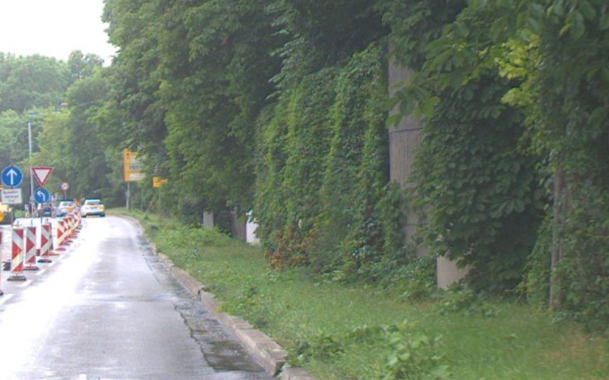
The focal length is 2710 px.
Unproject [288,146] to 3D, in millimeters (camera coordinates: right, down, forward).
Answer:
(-397, -1065, 67533)

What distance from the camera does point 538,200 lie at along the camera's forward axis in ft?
115

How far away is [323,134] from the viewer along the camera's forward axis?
184ft

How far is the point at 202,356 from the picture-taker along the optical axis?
28309mm

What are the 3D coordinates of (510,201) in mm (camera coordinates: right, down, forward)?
(2689, 145, 35581)

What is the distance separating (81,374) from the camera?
25.3m

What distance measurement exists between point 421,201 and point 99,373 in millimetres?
18990

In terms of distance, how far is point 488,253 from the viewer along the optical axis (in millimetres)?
36594

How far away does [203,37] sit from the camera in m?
71.0

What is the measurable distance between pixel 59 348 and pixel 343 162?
26.0 meters

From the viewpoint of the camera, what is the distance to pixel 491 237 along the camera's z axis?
3649cm

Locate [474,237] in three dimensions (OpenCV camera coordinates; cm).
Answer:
(227, 63, 3633)

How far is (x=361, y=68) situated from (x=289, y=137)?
37.6 feet

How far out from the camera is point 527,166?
35265 mm

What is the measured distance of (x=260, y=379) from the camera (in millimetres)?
24778

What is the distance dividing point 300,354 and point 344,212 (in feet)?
75.5

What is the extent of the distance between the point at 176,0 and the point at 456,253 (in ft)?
109

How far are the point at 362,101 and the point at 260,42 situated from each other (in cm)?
1578
